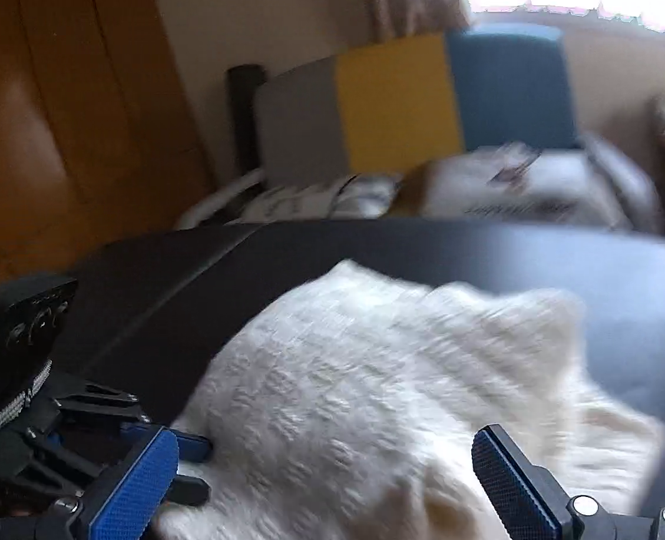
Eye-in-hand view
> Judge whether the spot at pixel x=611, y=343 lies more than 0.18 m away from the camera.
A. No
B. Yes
B
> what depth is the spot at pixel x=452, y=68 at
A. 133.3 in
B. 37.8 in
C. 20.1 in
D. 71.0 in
B
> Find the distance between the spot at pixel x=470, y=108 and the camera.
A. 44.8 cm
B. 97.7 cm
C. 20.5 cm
B
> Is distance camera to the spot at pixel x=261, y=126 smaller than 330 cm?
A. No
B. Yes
B
